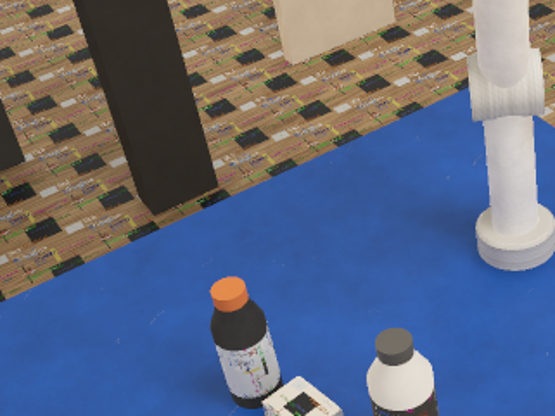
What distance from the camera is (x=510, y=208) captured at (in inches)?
42.38

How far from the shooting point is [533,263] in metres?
1.098

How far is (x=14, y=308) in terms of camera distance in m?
1.212

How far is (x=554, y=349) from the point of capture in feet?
3.328

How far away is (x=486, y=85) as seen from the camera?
0.992 meters

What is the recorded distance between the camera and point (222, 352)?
99.7cm

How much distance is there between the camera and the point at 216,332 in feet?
3.232
